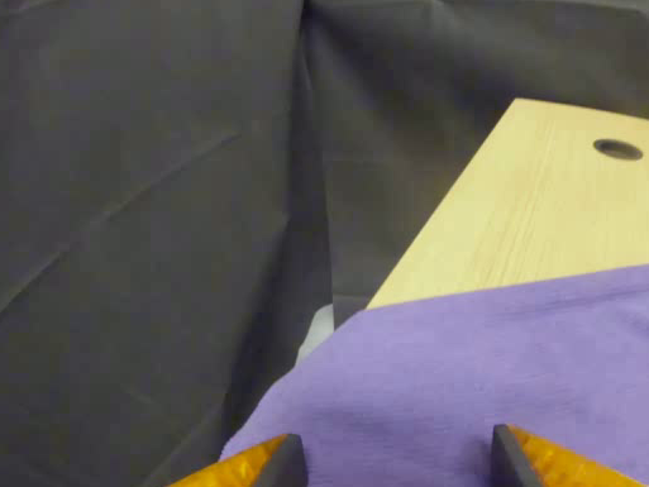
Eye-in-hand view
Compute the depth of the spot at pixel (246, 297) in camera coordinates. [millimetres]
734 mm

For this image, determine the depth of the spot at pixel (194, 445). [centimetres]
62.0 cm

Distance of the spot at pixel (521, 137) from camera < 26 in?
Yes

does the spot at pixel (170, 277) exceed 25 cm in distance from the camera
Yes

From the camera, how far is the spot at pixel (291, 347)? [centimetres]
85.9 cm

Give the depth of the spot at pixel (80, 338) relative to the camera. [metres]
0.469 m

